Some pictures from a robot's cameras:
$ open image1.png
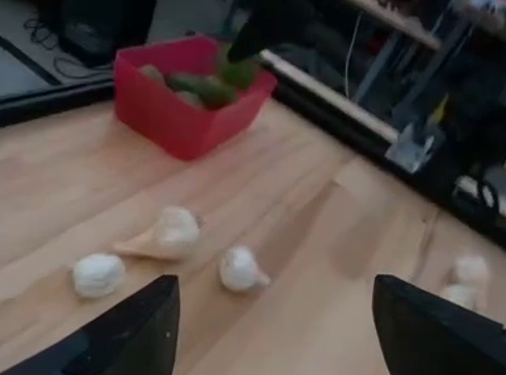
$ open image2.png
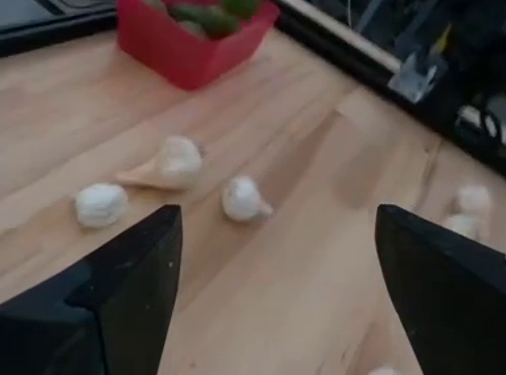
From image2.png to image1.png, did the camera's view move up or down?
up
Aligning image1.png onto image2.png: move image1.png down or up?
up
